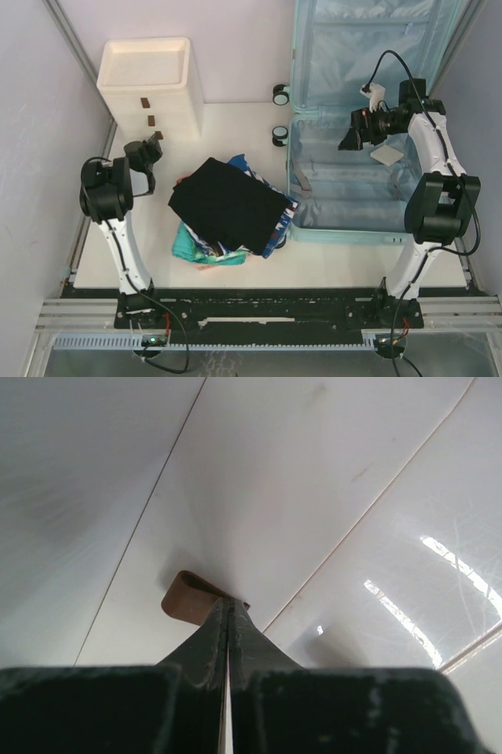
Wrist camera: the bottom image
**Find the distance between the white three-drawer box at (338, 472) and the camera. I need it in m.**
around 0.13 m

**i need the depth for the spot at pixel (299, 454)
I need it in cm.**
around 13 cm

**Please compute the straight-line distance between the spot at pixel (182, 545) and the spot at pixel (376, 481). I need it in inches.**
around 3 in

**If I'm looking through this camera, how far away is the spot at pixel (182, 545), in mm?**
around 151 mm

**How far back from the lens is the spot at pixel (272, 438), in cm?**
around 13 cm

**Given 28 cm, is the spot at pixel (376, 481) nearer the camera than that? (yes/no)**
yes

